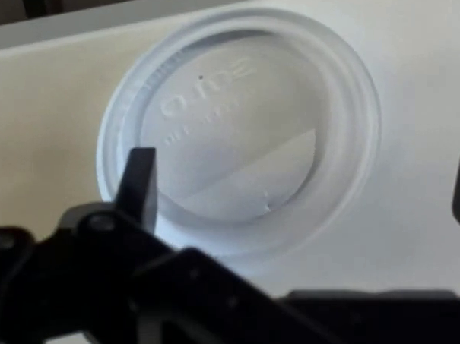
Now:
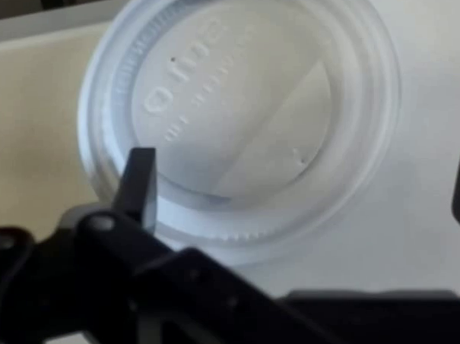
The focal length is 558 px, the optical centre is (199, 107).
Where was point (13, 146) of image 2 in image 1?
out of view
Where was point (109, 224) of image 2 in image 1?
on the gripper
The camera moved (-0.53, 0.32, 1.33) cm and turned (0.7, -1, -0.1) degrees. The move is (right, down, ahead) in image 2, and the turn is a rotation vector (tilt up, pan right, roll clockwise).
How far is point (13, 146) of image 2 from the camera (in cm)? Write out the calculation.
Same point in image 1: out of view, so can't triangulate
Depth by eye ~ 15.9 cm
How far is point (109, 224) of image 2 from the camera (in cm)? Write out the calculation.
Same point in image 1: it moves with the camera, so can't triangulate
Depth by eye ~ 11.5 cm
